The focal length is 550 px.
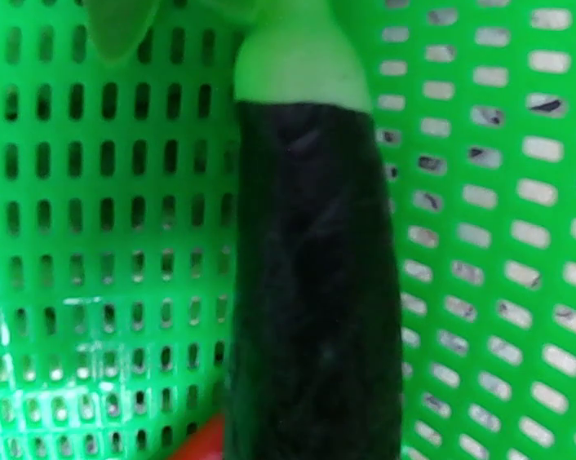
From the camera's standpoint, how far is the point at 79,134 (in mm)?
105

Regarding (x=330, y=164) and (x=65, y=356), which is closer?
(x=330, y=164)

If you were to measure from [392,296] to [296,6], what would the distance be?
5.3cm

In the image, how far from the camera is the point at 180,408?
132 millimetres

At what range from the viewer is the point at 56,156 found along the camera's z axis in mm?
104

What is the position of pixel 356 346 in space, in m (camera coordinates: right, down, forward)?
(0.012, 0.019, 0.090)

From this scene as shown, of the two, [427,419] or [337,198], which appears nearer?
[337,198]

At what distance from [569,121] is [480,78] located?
0.02 meters

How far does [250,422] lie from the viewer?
9.4cm

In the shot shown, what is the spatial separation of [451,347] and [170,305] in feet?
0.21

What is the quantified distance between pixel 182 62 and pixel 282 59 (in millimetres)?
29

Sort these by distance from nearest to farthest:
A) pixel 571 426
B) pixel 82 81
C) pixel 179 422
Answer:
pixel 571 426, pixel 82 81, pixel 179 422

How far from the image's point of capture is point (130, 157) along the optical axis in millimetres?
110

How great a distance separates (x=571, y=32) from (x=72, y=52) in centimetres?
9.2

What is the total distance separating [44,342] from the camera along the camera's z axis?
4.49 inches

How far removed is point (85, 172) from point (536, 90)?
0.09 meters

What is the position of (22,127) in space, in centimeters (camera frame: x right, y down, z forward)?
(-5.3, -2.1, 10.0)

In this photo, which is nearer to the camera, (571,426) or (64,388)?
(571,426)

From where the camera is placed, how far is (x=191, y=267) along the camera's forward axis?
0.12m

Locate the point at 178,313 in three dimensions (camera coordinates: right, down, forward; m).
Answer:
(-0.025, 0.019, 0.124)

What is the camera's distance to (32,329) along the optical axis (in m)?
0.11

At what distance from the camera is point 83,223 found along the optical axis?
4.35 inches

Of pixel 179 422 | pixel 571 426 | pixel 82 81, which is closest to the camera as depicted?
pixel 571 426
